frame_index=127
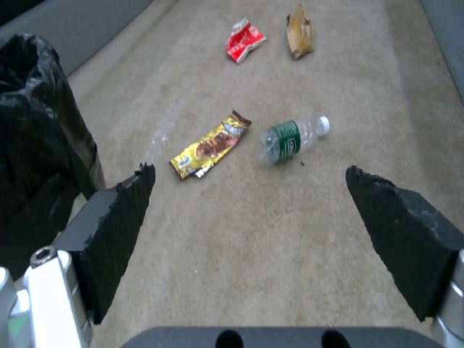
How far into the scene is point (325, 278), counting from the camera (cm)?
~38.9 centimetres
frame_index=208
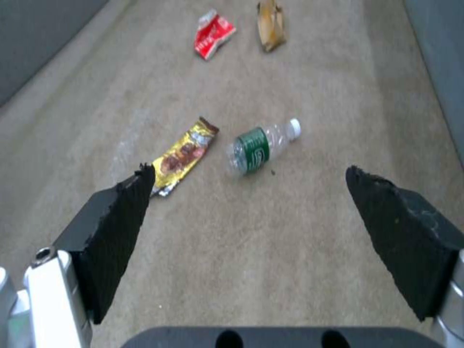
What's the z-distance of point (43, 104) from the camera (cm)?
~74.5 centimetres
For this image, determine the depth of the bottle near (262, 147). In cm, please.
~46.7 centimetres
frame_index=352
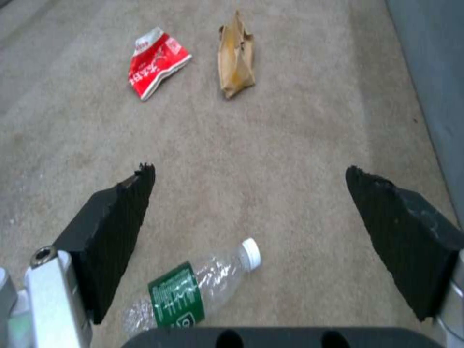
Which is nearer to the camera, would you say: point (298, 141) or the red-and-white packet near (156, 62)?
Point (298, 141)
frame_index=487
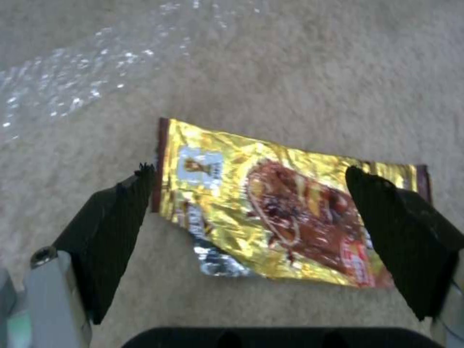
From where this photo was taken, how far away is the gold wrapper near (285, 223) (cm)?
~16.5 centimetres
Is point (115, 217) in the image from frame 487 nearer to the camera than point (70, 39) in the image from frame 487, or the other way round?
Point (115, 217) in the image from frame 487
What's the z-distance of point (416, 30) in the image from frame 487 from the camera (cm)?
~25.0 centimetres
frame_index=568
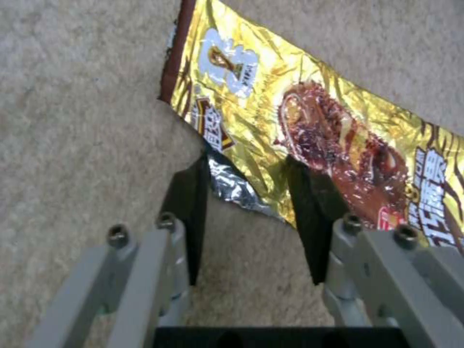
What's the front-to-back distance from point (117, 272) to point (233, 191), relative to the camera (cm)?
~4.7 centimetres
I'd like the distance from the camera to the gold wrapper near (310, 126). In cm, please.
~13.5 centimetres
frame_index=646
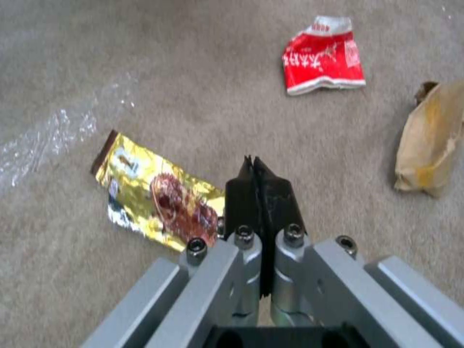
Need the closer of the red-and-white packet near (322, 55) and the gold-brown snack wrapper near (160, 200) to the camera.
The gold-brown snack wrapper
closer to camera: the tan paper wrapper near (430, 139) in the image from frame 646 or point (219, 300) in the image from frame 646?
Point (219, 300) in the image from frame 646
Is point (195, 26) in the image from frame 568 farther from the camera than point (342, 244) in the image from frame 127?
No
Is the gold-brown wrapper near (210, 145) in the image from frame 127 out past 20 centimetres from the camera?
Yes
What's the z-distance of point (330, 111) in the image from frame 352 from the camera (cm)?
~50.8 centimetres
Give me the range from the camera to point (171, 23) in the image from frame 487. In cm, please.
~20.5 centimetres
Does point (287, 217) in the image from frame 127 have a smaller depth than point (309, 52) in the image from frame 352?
Yes
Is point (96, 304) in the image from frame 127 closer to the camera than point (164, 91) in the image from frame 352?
Yes
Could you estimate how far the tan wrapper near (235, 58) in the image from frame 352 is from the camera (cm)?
~51.4 centimetres
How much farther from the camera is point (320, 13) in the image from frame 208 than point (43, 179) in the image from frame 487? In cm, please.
65.2 centimetres
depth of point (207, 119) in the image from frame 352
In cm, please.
~50.3 centimetres
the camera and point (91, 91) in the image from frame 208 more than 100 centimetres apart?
No
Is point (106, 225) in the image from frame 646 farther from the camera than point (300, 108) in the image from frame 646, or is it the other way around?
Point (300, 108) in the image from frame 646
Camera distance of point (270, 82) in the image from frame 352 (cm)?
~56.0 centimetres
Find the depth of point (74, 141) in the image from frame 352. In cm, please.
~47.8 centimetres
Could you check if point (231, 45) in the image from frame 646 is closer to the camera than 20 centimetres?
No
